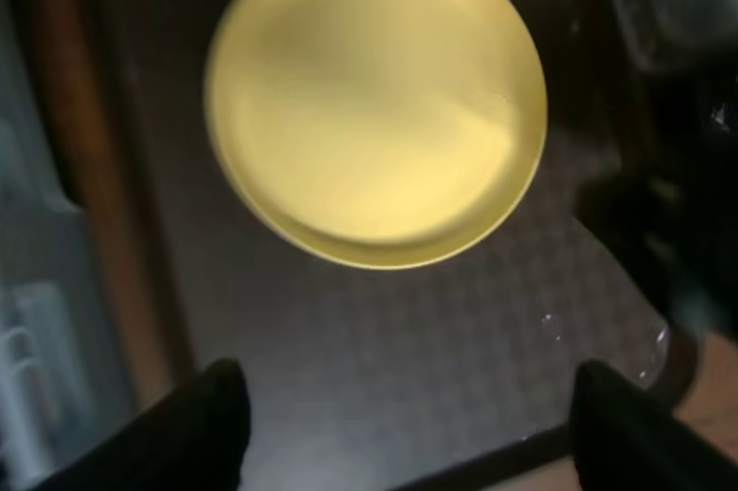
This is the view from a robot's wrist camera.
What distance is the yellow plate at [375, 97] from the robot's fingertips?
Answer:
It's 24.1 centimetres.
